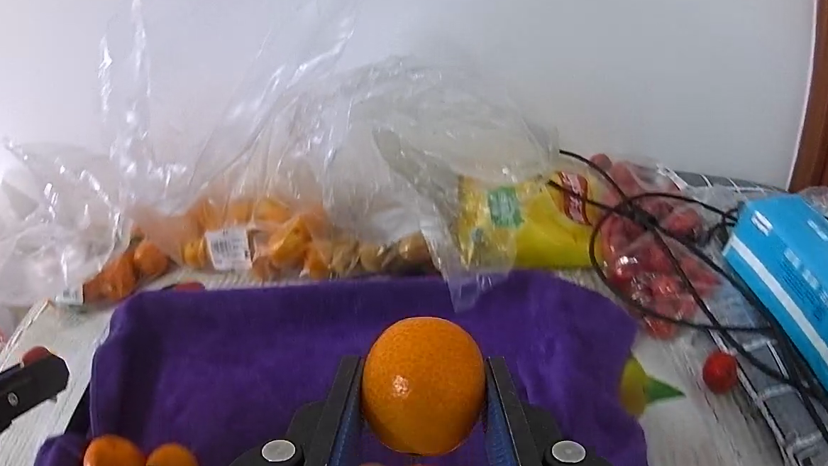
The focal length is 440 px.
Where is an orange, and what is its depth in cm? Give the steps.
Position in the image: (424, 371)
Endpoints: (362, 386), (484, 386)
Apparent size = 484 − 362 = 122 px
Actual size ≈ 3.0 cm
Distance from the camera = focal length × actual size / apparent size = 440 × 3.0 / 122 = 10.8 cm
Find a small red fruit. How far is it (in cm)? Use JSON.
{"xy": [720, 369], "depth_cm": 22.6}
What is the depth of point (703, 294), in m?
0.262
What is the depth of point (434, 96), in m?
0.273
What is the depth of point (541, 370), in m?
0.254
